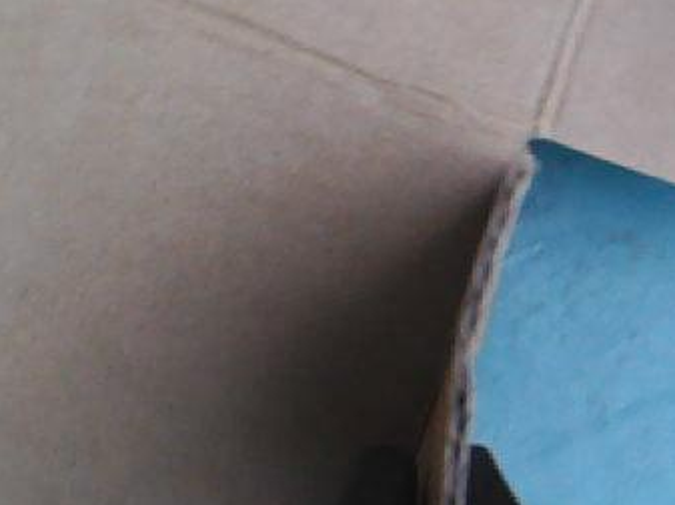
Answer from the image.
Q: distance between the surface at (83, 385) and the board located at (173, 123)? 5.6 centimeters
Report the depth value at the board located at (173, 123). 20.5 centimeters
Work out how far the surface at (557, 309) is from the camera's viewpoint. 21.9 centimeters
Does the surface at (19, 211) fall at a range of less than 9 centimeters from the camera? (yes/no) no
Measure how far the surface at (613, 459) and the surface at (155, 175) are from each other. 12.0 centimeters
